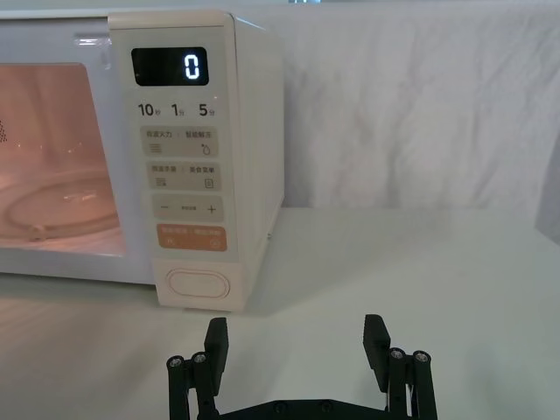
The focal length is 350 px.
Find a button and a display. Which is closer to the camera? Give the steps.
Button: pixel (199, 283), depth ≈ 30.1 cm
Display: pixel (171, 66), depth ≈ 22.9 cm
Compare the depths: 22.9 < 30.1
Answer: display
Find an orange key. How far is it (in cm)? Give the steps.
Position in the image: (192, 237)
Edge pixels: (158, 235), (226, 239)
Apparent span = √((226 − 158)² + (239 − 235)²) = 68 px
Actual span ≈ 5.8 cm
Distance from the camera = focal length × actual span / apparent span = 350 × 5.8 / 68 = 29.9 cm
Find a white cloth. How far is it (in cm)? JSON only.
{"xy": [410, 115], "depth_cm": 56.3}
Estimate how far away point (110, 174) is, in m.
0.269
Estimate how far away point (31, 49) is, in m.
0.235
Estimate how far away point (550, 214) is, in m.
0.600
